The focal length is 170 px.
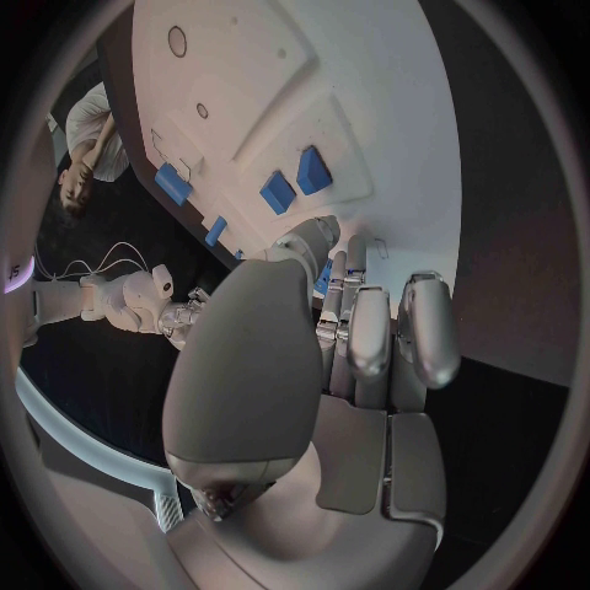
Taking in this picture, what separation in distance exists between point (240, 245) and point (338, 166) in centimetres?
22.9

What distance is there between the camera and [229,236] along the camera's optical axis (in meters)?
0.275

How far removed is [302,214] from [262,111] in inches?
3.03

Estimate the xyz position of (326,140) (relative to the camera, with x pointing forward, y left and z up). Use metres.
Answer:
(0.077, -0.016, 0.069)

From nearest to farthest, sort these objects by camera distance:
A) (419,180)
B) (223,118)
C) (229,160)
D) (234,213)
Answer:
(419,180) < (223,118) < (229,160) < (234,213)

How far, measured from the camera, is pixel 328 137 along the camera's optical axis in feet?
0.245

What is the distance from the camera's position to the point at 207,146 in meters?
0.130

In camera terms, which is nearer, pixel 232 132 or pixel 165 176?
pixel 232 132

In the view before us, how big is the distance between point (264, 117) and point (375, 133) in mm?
69

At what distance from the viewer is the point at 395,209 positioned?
0.300ft

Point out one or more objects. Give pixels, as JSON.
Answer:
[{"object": "raised plate", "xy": [295, 181]}]

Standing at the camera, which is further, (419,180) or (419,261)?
(419,261)

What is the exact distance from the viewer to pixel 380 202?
0.094m

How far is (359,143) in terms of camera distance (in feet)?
0.239

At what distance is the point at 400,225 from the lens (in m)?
0.098

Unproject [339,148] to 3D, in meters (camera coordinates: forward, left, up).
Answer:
(0.077, -0.023, 0.065)

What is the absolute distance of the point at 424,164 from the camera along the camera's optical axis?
0.061m

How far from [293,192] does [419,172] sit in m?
0.086
